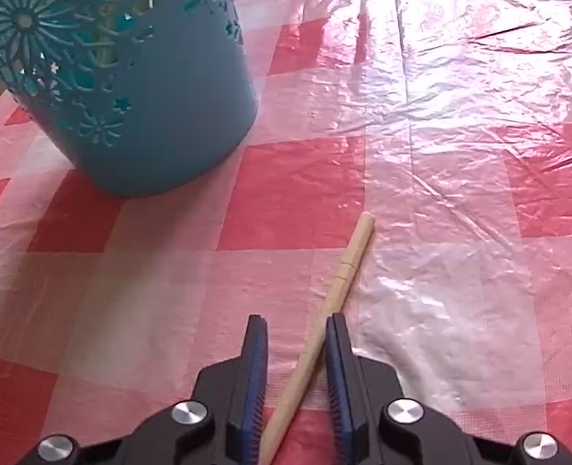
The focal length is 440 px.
Tell me how far into the scene the surface at (289, 337) sits, measured from the camera.
[A] 8 centimeters
[B] 13 centimeters
Answer:
B
Tell me how far into the scene the basket at (86, 33) sits, measured from the camera.
[A] 7 centimeters
[B] 5 centimeters
[C] 12 centimeters
Answer:
C
Tell me how far into the scene the surface at (399, 110) sits, measured from the camera.
[A] 9 centimeters
[B] 5 centimeters
[C] 18 centimeters
Answer:
C
Tell me how far into the scene the surface at (267, 23) sits, measured from the camera.
[A] 47 centimeters
[B] 27 centimeters
Answer:
B
Tell me how far into the scene the surface at (121, 211) sits, measured from the camera.
[A] 11 centimeters
[B] 19 centimeters
Answer:
B
Tell me how far into the scene the surface at (425, 277) sits, measured from the camera.
[A] 7 centimeters
[B] 13 centimeters
Answer:
B
Which one is farther, camera-wise: the surface at (358, 341) or the surface at (42, 282)?
[A] the surface at (358, 341)
[B] the surface at (42, 282)
Answer:
B
Less than 7 centimeters between the lens and the slick checked plastic cover at (547, 104)?
[A] No
[B] Yes
Answer:
A
